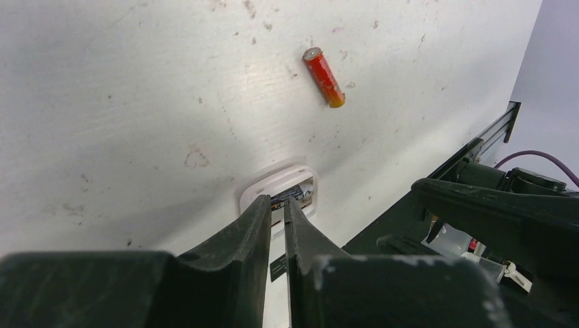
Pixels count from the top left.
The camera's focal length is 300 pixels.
Question: State whether the reddish battery appears to the left or right of the gripper in the photo.
Answer: Right.

Question: To bring the reddish battery over to the black label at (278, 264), does the robot need to move it down or up in the image?
Answer: Down.

